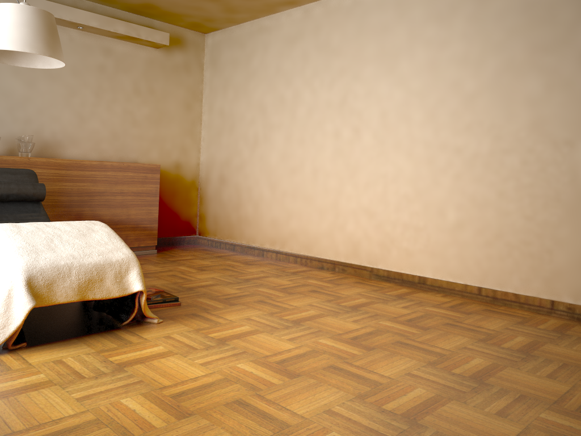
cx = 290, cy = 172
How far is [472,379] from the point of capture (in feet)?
6.79

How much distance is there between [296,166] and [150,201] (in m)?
1.50

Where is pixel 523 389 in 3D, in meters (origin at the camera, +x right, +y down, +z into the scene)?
(0.92, 0.86, 1.98)

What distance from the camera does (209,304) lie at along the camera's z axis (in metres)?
3.12

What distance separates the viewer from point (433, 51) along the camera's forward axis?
151 inches

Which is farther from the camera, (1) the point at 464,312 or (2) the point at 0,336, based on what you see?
(1) the point at 464,312

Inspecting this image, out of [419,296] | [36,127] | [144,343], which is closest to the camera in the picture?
[144,343]

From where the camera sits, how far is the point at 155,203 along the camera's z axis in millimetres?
5008

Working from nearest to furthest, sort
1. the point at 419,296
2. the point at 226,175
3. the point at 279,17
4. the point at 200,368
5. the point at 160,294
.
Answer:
the point at 200,368, the point at 160,294, the point at 419,296, the point at 279,17, the point at 226,175

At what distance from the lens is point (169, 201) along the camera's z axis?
5622mm

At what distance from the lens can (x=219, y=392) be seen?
1848mm

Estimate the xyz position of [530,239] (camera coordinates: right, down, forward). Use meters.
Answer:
(1.57, 0.44, 3.29)

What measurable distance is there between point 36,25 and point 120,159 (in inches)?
103

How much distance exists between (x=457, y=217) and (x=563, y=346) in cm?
124

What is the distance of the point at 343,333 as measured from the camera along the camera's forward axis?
263 centimetres

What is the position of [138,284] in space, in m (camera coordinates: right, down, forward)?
(-0.77, 0.56, 2.53)

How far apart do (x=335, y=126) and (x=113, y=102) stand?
2.33 m

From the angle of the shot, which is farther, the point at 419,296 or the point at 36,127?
the point at 36,127

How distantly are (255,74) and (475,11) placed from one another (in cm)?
239

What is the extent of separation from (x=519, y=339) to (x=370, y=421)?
53.5 inches

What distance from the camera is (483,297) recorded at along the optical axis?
3486 millimetres

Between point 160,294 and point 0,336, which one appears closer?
point 0,336

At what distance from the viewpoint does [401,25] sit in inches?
159
